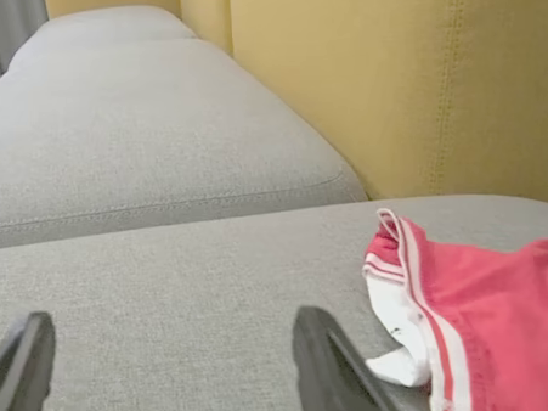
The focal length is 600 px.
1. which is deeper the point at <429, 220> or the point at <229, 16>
the point at <229, 16>
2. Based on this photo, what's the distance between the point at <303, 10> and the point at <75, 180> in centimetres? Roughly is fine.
49 centimetres
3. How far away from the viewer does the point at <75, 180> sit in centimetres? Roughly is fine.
64 centimetres
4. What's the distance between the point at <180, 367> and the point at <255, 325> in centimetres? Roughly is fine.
5 centimetres
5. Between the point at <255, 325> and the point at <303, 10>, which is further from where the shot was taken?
the point at <303, 10>
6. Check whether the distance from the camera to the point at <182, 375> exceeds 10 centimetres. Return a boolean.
true
